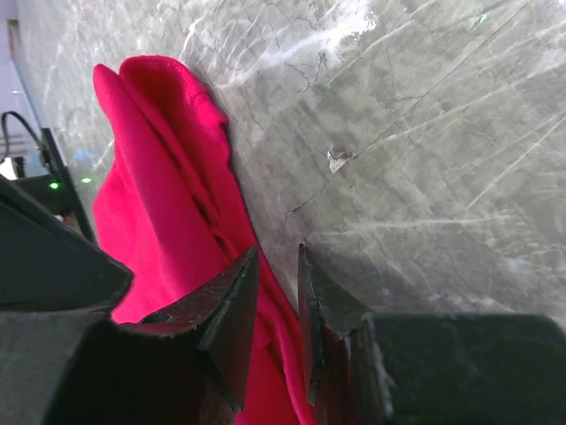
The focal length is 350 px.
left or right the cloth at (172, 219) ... left
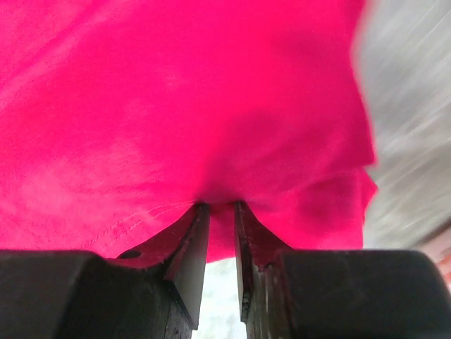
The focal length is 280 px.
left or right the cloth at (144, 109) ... left
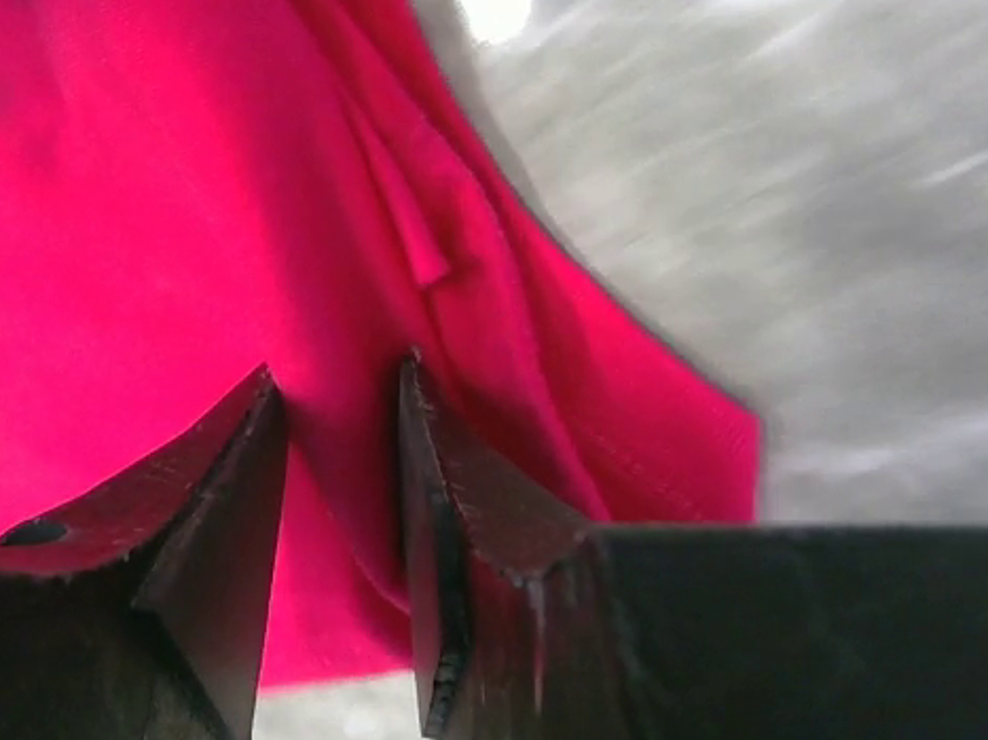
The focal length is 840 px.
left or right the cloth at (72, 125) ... left
